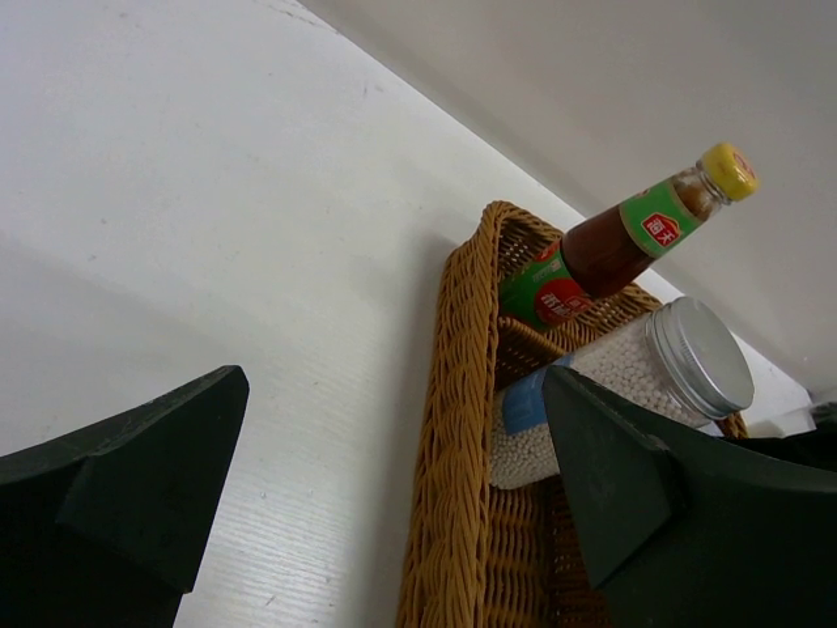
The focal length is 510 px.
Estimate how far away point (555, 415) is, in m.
0.14
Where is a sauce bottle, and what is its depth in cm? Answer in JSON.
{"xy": [606, 251], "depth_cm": 31.6}
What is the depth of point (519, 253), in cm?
41.5
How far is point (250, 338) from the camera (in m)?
0.28
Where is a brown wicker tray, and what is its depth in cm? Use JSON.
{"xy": [466, 555], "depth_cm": 21.7}
